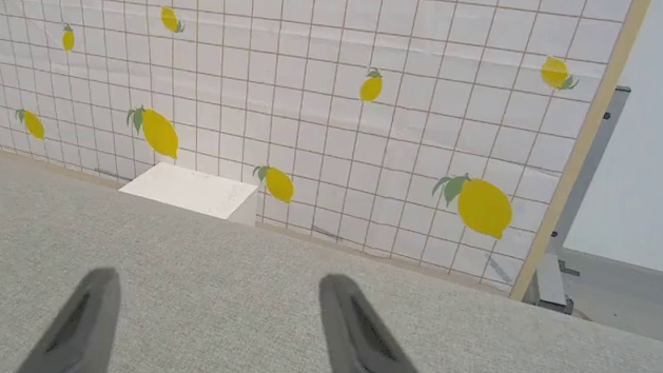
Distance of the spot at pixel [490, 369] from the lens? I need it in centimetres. 32.3
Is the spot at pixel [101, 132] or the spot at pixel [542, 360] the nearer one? spot at pixel [542, 360]
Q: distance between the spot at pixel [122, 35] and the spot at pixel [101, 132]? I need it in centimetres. 21.8
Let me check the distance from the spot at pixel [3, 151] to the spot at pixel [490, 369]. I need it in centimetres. 120.3
